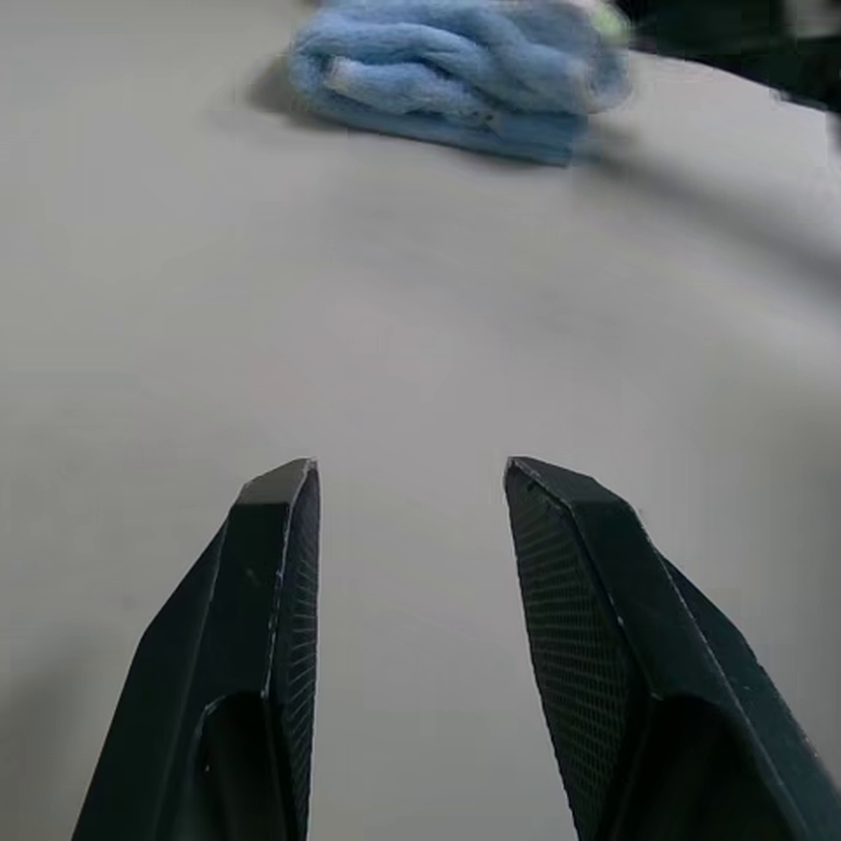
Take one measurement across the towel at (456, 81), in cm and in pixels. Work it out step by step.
True span: about 16.7 cm
Endpoints: (290, 81), (627, 81)
Apparent span = 627 - 290 = 337 px
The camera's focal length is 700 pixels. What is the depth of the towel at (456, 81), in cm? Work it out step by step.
Distance = focal length * true span / apparent span = 700 * 16.7 / 337 = 34.7 cm
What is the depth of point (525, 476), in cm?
9.0
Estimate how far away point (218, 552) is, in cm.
7.2
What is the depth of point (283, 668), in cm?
6.3
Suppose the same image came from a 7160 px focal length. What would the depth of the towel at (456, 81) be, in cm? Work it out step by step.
Distance = focal length * true span / apparent span = 7160 * 16.7 / 337 = 354.8 cm
